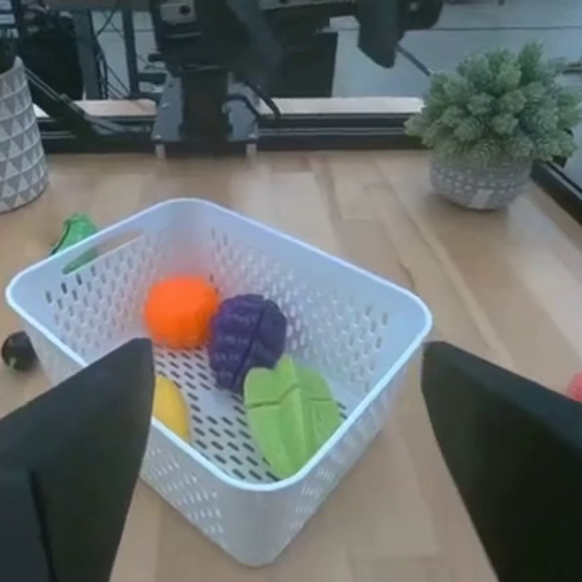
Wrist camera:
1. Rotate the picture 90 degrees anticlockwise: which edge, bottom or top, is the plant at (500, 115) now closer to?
Top.
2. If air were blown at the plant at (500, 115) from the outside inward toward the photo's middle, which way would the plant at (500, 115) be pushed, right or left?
Left.
